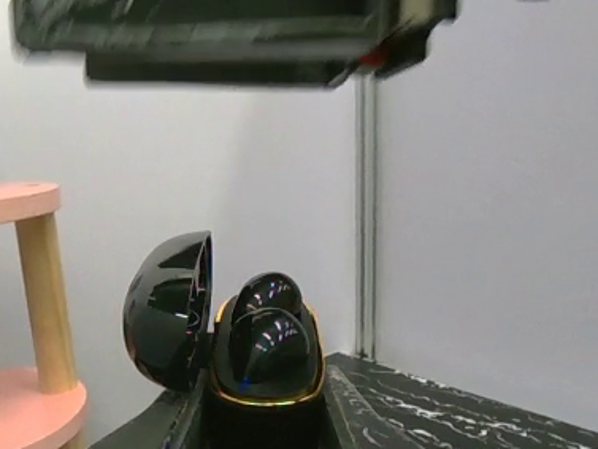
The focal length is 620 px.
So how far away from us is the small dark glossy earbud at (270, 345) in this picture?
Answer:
That's 12 centimetres.
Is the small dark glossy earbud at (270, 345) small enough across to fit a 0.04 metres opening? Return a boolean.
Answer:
true
